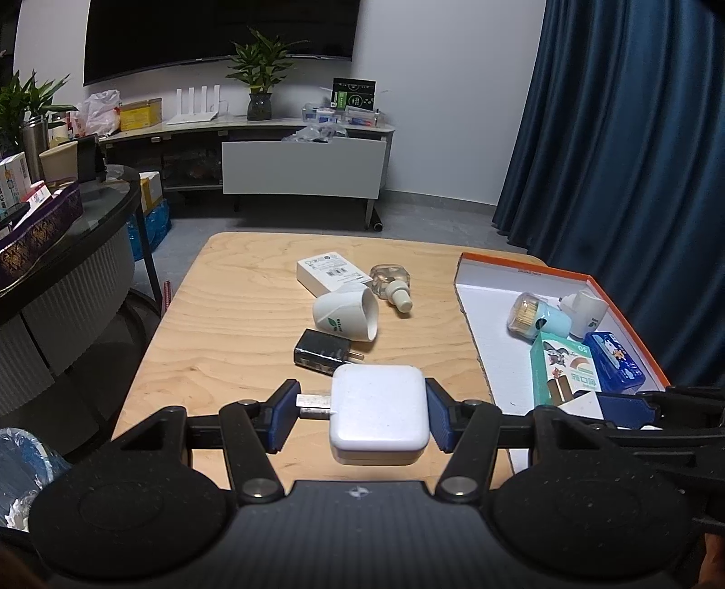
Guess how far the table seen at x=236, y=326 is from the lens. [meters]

About 0.334 meters.

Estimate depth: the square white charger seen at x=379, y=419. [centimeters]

Approximately 12.7 centimeters.

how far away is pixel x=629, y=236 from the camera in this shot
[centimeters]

Approximately 87.0 centimeters.

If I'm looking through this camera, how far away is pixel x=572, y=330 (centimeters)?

Roughly 37.7 centimeters from the viewpoint.

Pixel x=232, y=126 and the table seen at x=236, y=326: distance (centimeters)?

Estimated: 111.2 centimeters.

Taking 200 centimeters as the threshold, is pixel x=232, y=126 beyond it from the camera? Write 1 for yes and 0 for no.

0

